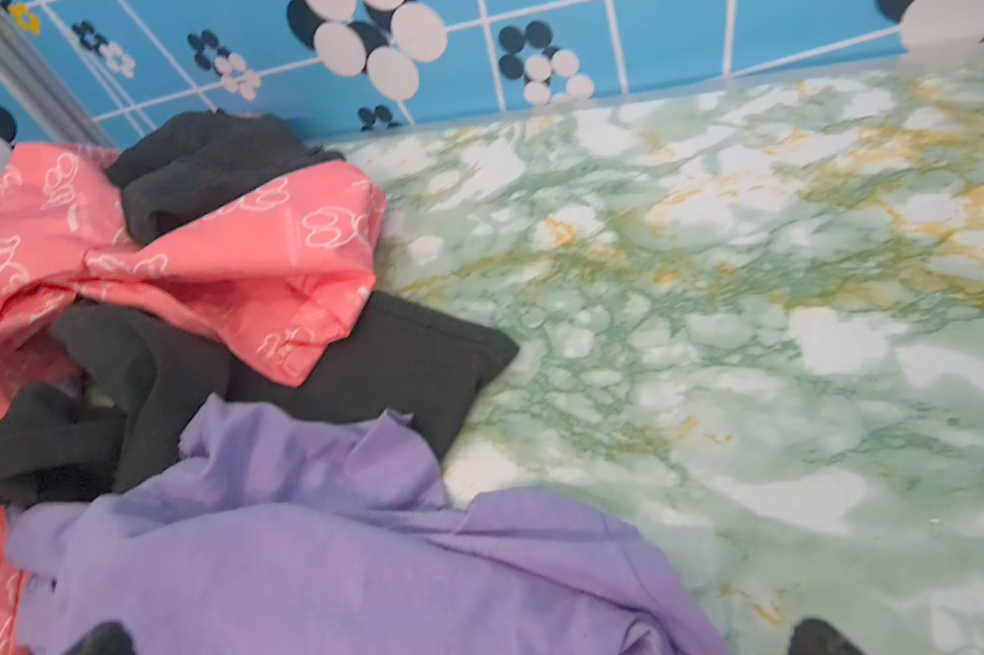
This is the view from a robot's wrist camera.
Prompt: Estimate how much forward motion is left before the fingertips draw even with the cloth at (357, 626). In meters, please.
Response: 0.144 meters

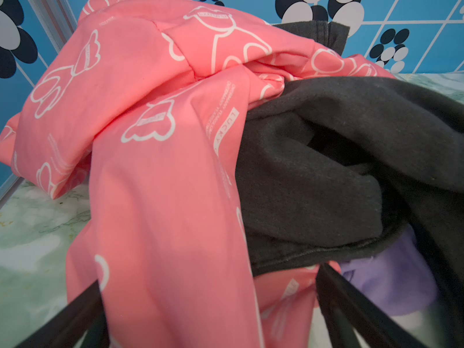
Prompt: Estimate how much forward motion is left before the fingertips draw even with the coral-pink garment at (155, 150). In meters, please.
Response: 0.016 meters

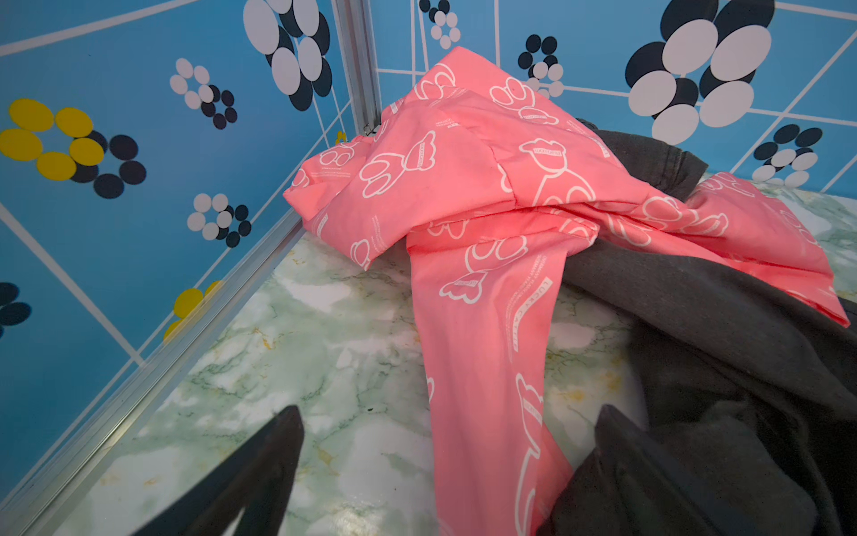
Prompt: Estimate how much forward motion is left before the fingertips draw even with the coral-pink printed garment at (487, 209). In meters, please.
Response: 0.136 meters

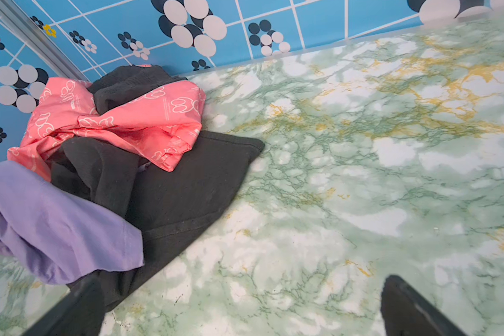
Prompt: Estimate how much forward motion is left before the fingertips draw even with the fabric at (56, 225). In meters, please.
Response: 0.215 meters

